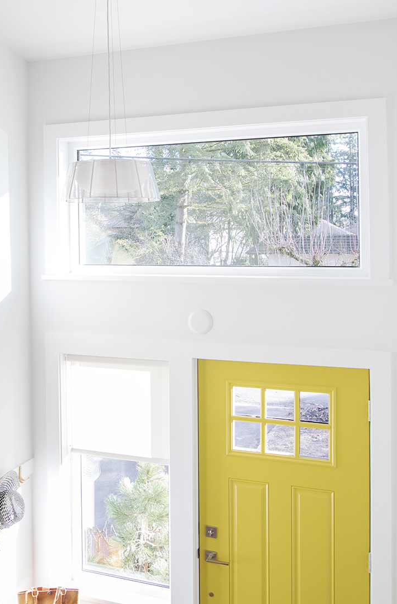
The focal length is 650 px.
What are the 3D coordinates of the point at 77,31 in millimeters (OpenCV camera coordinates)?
(-572, -1271, 3007)

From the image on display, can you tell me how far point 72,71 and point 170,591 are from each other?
2.76 m

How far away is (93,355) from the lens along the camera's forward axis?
3.40 m

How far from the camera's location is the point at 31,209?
11.3 ft

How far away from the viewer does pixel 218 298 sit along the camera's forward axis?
3.18m

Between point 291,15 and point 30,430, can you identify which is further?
point 30,430

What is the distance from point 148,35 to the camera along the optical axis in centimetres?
307

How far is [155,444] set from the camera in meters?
3.39

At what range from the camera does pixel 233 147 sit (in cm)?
324

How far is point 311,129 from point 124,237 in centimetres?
108

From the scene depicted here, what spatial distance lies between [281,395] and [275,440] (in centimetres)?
23

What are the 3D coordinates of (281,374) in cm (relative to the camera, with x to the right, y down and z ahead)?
(40, 36, 319)

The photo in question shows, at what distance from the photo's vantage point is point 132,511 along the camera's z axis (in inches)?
137

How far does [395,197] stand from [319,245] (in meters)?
0.40

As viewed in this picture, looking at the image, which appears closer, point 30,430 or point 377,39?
point 377,39

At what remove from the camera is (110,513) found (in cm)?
351

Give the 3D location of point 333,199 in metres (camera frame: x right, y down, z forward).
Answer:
(0.63, -0.48, 3.13)

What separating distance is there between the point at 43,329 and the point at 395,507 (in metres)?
1.95

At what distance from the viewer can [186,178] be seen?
3.32m

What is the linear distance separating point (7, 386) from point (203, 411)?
1.01m

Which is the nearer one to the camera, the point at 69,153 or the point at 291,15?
the point at 291,15
